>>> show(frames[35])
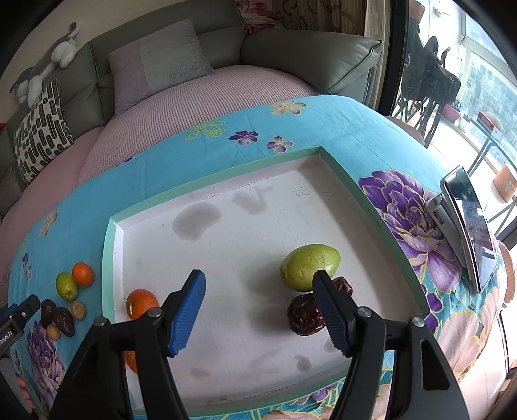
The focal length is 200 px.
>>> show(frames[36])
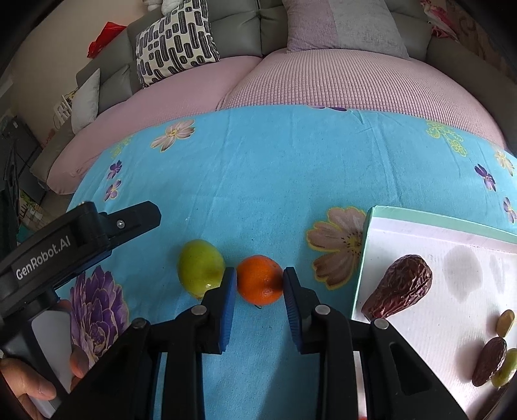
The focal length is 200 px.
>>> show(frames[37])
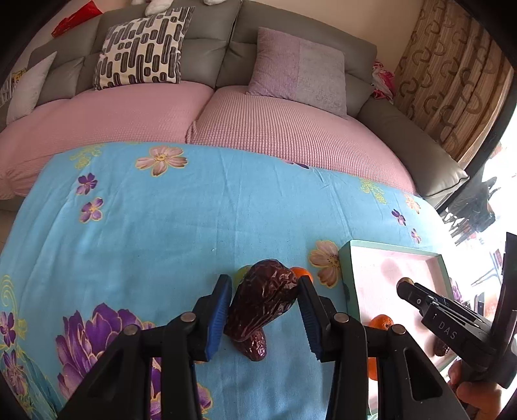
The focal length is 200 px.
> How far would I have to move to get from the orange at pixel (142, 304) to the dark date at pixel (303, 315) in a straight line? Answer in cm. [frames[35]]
approximately 14.1 centimeters
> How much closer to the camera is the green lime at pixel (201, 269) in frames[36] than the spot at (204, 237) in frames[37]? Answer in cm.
9.9 centimeters
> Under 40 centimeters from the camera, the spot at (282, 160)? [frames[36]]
yes
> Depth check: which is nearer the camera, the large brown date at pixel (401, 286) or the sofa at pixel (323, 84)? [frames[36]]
the large brown date
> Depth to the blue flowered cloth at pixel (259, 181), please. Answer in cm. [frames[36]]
approximately 20.0 centimeters
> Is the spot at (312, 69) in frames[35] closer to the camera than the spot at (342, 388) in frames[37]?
no
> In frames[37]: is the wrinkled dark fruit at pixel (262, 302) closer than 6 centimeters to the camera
no
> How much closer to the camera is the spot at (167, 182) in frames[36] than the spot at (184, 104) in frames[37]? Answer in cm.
23.8 centimeters
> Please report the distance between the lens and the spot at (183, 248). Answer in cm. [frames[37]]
approximately 21.9 centimeters
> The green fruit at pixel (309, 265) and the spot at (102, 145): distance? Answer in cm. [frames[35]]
approximately 62.6 centimeters
